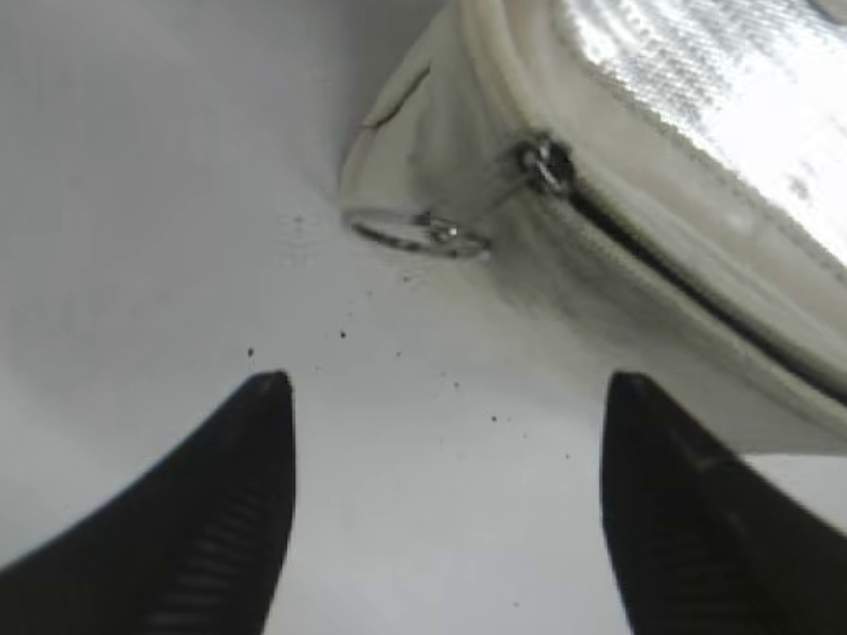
Operator: Spin the picture a full turn in its own plane. Which side of the slider seen at x=544, y=164 is the zip track seen at x=726, y=315 on then, right or left?
a. left
b. right
Robot: b.
Operator: A pointer held at the zip track seen at x=726, y=315 should indicate the slider seen at x=544, y=164. Which way in the image does it aim horizontally, left or right?
a. right
b. left
Robot: b.
